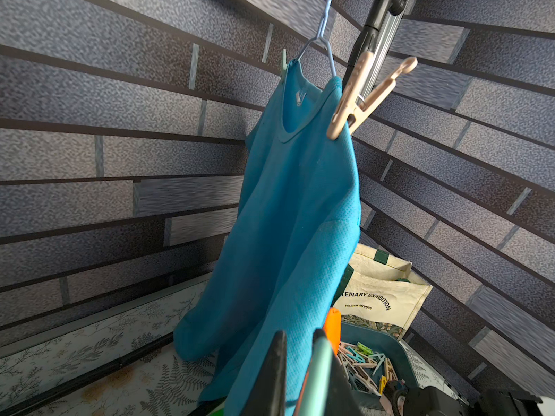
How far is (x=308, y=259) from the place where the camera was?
0.515 feet

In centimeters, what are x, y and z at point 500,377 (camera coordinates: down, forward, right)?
(43.1, 58.9, 60.8)

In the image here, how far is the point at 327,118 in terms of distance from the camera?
0.20m

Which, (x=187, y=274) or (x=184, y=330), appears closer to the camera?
(x=184, y=330)

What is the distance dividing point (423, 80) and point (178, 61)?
25.35 inches

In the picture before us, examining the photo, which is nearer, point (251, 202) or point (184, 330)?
point (251, 202)

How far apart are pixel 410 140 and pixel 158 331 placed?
2.703ft

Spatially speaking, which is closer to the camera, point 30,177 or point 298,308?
point 298,308

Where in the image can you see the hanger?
(320,371)

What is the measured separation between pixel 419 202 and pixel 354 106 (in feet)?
2.12

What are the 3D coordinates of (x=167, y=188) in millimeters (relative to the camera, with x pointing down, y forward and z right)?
(-40, 533, -238)

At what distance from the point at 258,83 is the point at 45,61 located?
347 mm

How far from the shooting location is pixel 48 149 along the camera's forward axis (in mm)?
379

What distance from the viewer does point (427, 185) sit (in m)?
0.67

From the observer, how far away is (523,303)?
21.20 inches

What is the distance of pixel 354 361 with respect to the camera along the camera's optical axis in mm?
592

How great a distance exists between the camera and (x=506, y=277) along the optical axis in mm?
557

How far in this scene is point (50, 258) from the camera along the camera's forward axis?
457mm
